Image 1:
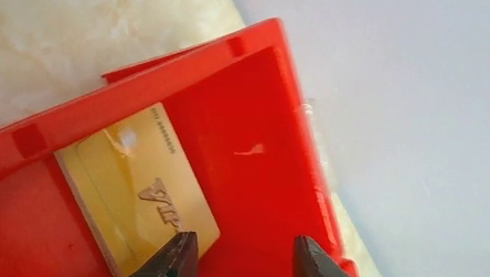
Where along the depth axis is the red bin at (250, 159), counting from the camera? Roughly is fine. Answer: 229 millimeters
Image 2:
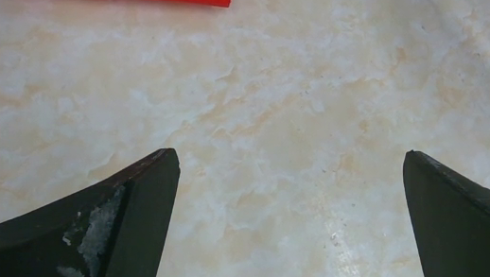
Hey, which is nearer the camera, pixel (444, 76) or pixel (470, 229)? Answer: pixel (470, 229)
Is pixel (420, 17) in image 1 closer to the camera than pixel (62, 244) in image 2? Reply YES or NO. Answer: NO
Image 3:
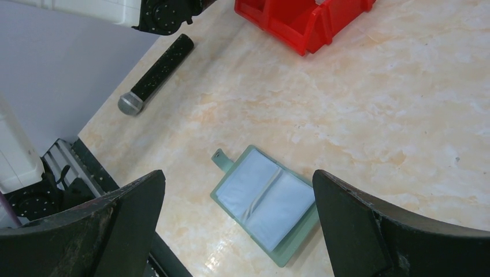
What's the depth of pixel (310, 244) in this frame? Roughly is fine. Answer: 302 millimeters
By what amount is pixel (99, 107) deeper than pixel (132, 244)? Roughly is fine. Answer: 629 millimeters
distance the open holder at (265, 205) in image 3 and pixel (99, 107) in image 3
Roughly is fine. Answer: 635 millimeters
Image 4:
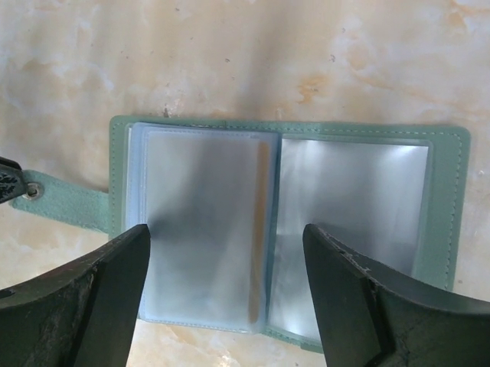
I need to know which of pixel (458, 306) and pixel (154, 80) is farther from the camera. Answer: pixel (154, 80)
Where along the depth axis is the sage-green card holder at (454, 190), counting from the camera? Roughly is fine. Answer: 139 millimeters
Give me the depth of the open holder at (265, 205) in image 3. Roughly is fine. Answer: 334 millimeters
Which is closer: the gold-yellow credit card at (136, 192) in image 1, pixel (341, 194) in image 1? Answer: the gold-yellow credit card at (136, 192) in image 1
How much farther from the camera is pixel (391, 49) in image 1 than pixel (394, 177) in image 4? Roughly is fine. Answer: 154 millimeters
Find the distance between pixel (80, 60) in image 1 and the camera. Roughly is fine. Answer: 221 millimeters
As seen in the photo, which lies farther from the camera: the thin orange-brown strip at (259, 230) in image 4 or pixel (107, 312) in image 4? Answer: the thin orange-brown strip at (259, 230) in image 4
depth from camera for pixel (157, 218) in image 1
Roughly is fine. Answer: 228 millimeters
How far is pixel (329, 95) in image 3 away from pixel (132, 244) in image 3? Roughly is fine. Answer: 354 millimeters
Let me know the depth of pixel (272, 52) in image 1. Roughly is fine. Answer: 200 millimeters
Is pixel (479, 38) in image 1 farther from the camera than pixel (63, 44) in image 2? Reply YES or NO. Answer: NO
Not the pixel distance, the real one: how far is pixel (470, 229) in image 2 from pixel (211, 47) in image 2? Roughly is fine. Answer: 383 millimeters
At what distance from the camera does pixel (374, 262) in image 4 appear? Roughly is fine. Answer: 101 millimeters
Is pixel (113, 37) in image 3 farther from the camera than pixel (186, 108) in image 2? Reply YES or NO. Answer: YES
